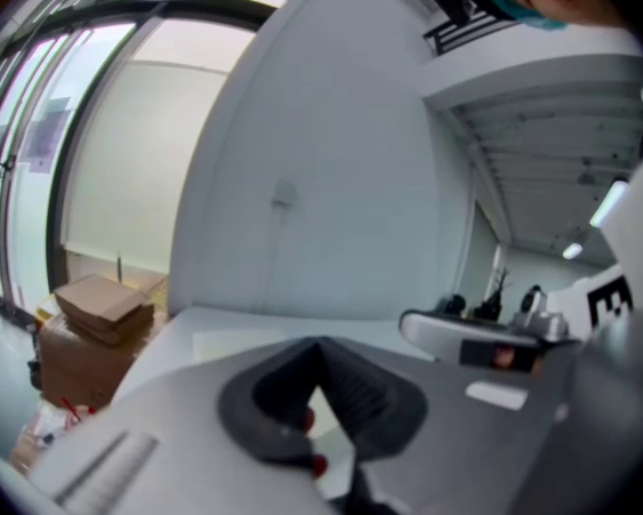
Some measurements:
Question: Looking at this photo, what's the depth of the spot at (x=326, y=273)? Answer in centimeters.
Answer: 80.0 cm.

Question: Tell me the distance between the spot at (x=380, y=225) and the spot at (x=311, y=152). Answer in centimeters.
Answer: 52.1 cm.

Question: What is the depth value of the spot at (x=380, y=225)? Answer in centimeters.
Answer: 90.9 cm.

Question: If you measured from the camera, would the spot at (x=273, y=210) or the spot at (x=465, y=262) be closer?
Answer: The spot at (x=273, y=210).

